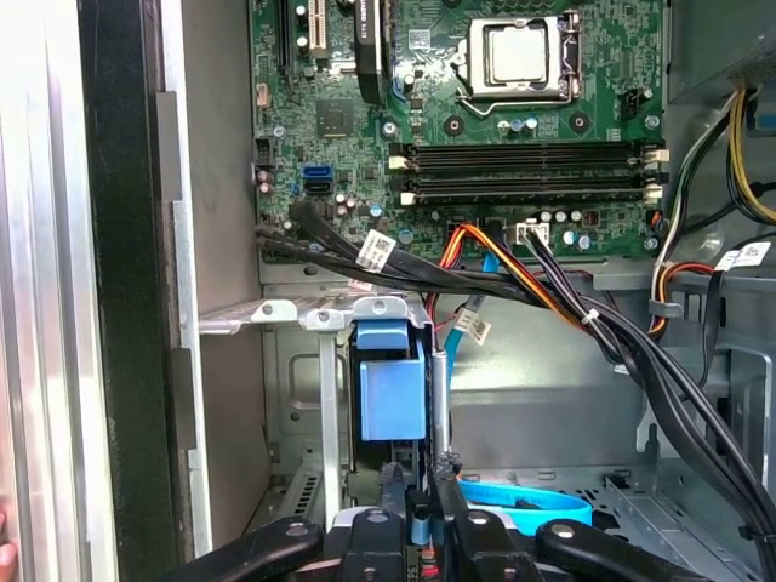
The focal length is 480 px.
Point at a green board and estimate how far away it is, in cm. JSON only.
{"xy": [621, 36], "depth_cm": 28.2}
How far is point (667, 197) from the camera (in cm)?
29.2
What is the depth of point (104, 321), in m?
0.14
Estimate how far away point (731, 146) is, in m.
0.26
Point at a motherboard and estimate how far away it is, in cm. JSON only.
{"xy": [421, 118], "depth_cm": 28.6}
